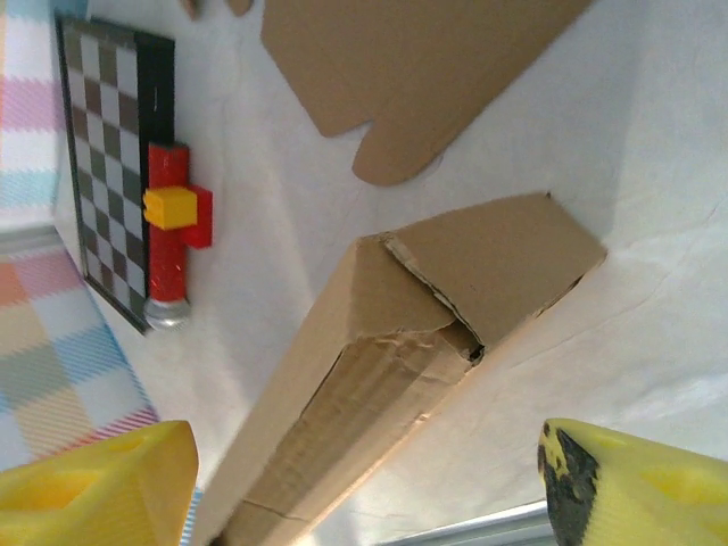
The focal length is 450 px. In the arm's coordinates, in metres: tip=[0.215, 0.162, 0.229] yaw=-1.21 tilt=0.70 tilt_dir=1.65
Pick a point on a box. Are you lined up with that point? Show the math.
Box: pixel (421, 298)
Where the gripper would land if lowered vertically: (501, 335)
Gap right in the picture: about -0.020 m
Gap up in the picture: about 0.012 m
Picture right, in the arm's axes = (cos(yaw), sin(yaw)) = (cos(-1.21), sin(-1.21)) = (0.353, -0.936)
Picture up, in the arm's axes = (-sin(yaw), cos(yaw)) = (0.936, 0.353)
Move = gap right * picture right + gap up * picture up = -0.020 * (0.353, -0.936) + 0.012 * (0.936, 0.353) = (0.004, 0.023) m
Target = tip + move = (0.215, 0.162) + (0.004, 0.023) = (0.219, 0.185) m
Distance to move = sqrt(0.004^2 + 0.023^2) = 0.023 m
Lined up (within 0.02 m)? 0.023 >= 0.02, so no
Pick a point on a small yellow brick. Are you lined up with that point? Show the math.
Small yellow brick: pixel (171, 205)
Where the gripper would land if lowered vertically: (501, 335)
Gap right in the picture: about -0.380 m
Gap up in the picture: about 0.008 m
Picture right, in the arm's axes = (cos(yaw), sin(yaw)) = (cos(-1.21), sin(-1.21)) = (0.353, -0.936)
Picture up, in the arm's axes = (-sin(yaw), cos(yaw)) = (0.936, 0.353)
Move = gap right * picture right + gap up * picture up = -0.380 * (0.353, -0.936) + 0.008 * (0.936, 0.353) = (-0.127, 0.359) m
Target = tip + move = (0.215, 0.162) + (-0.127, 0.359) = (0.088, 0.521) m
Distance to move = sqrt((-0.127)^2 + 0.359^2) = 0.381 m
Lined up (within 0.02 m)? 0.381 >= 0.02, so no
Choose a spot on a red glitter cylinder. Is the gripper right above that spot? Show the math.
Red glitter cylinder: pixel (167, 162)
Where the gripper would land if lowered vertically: (501, 335)
Gap right in the picture: about -0.406 m
Gap up in the picture: about 0.049 m
Picture right, in the arm's axes = (cos(yaw), sin(yaw)) = (cos(-1.21), sin(-1.21)) = (0.353, -0.936)
Picture up, in the arm's axes = (-sin(yaw), cos(yaw)) = (0.936, 0.353)
Move = gap right * picture right + gap up * picture up = -0.406 * (0.353, -0.936) + 0.049 * (0.936, 0.353) = (-0.097, 0.397) m
Target = tip + move = (0.215, 0.162) + (-0.097, 0.397) = (0.118, 0.559) m
Distance to move = sqrt((-0.097)^2 + 0.397^2) = 0.409 m
Lined up (within 0.02 m)? 0.409 >= 0.02, so no
